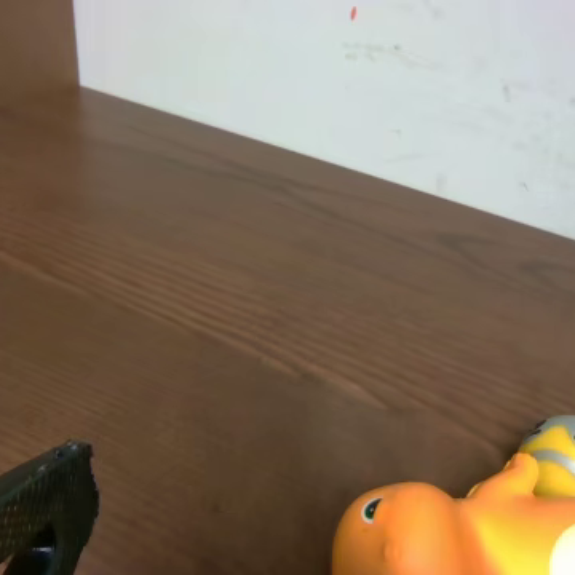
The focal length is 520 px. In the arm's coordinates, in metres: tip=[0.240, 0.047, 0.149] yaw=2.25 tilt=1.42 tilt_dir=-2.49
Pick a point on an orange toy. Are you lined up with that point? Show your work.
Orange toy: at (416, 532)
Going straight down, the gripper lands: below the image
Offset right in the image ≈ 0.052 m
Offset up in the image ≈ 0.049 m
Image right, in the arm's axes = (cos(yaw), sin(yaw)) = (cos(2.25), sin(2.25)) = (-0.628, 0.778)
Image up, in the arm's axes = (-sin(yaw), cos(yaw)) = (-0.778, -0.628)
Move = offset right × image right + offset up × image up = 0.052 × (-0.628, 0.778) + 0.049 × (-0.778, -0.628) = (-0.071, 0.010) m
Goal = tip + move = (0.240, 0.047) + (-0.071, 0.010) = (0.169, 0.057) m
Length of the move = √((-0.071)² + 0.010²) = 0.072 m
Lined up (within 0.02 m)? 0.072 ≥ 0.02, so no
